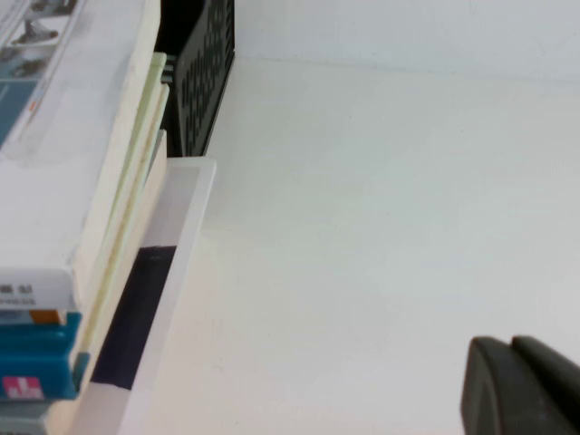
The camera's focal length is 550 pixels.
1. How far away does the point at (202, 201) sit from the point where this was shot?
Approximately 32.0 cm
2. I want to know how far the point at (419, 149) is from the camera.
Approximately 45.7 cm
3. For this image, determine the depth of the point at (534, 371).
Approximately 9.8 cm
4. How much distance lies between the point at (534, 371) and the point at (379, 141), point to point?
Approximately 37.9 cm
